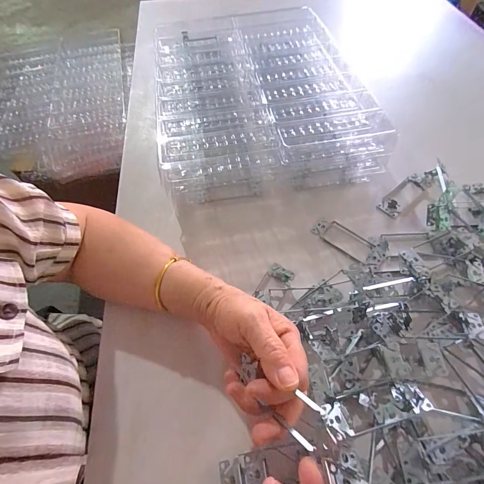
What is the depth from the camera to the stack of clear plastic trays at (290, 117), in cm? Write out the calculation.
Edges: (157, 133), (396, 133)
Actual span parallel to the image plane ~ 44.2 cm
Apparent span = 396 - 157 = 239 px
Focal length ~ 290 px
Depth = focal length * actual span / apparent span = 290 * 44.2 / 239 = 53.6 cm
